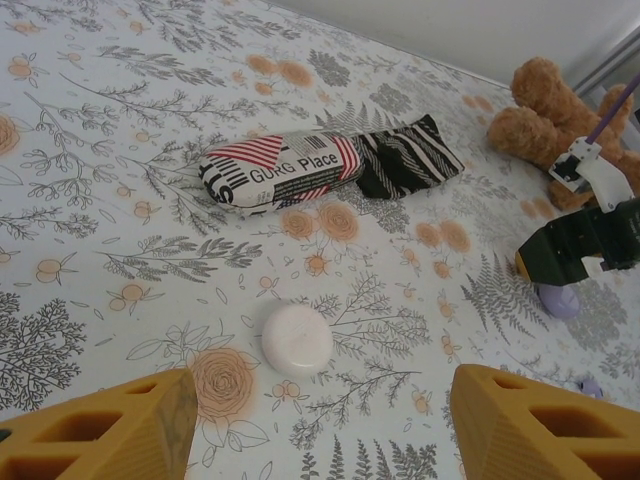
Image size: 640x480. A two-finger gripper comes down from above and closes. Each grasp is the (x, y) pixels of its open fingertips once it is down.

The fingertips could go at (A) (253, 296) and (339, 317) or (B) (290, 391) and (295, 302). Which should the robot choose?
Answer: B

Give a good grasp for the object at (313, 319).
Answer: [[264, 301], [323, 388]]

